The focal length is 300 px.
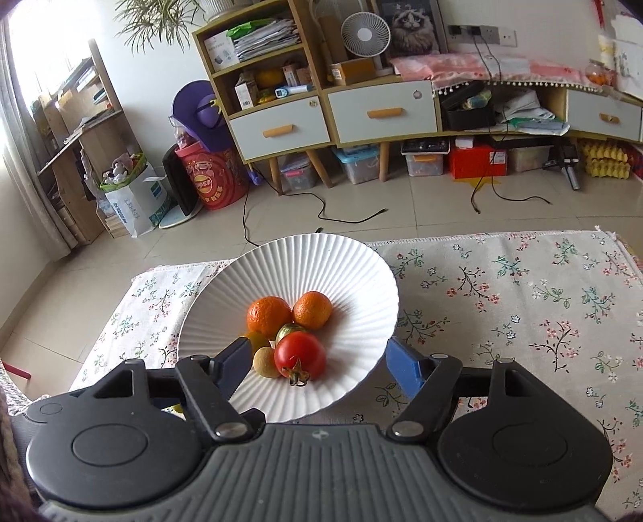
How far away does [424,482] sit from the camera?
0.04 metres

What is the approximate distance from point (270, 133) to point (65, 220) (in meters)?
1.71

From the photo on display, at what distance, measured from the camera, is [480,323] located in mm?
239

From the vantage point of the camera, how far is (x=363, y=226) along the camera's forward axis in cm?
95.2

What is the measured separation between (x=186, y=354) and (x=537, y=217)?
99.8 cm

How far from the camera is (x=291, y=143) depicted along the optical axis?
1041 mm

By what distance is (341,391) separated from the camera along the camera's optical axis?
7.40 inches

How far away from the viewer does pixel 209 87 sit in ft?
3.42

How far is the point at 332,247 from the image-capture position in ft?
1.01

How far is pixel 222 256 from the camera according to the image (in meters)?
1.05

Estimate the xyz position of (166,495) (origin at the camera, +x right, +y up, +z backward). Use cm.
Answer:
(-2.6, -3.7, -3.5)

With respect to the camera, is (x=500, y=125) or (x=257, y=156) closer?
(x=500, y=125)

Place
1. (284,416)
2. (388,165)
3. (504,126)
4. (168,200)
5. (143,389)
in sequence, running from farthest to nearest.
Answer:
(168,200), (388,165), (504,126), (284,416), (143,389)

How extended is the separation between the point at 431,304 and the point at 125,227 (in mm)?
1772

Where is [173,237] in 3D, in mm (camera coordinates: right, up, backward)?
(-685, 166, -1279)

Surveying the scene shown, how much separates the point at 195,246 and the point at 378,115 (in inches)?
34.01

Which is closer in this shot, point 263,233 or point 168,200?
point 263,233

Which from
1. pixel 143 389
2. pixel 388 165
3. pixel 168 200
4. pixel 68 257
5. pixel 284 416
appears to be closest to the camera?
pixel 143 389

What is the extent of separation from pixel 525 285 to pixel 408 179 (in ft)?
3.06

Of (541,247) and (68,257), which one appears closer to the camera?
(541,247)

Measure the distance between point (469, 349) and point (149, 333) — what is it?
0.38 meters

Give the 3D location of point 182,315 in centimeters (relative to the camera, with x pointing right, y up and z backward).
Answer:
(-17.2, -5.3, -34.6)

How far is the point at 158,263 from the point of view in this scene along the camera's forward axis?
1.16 metres
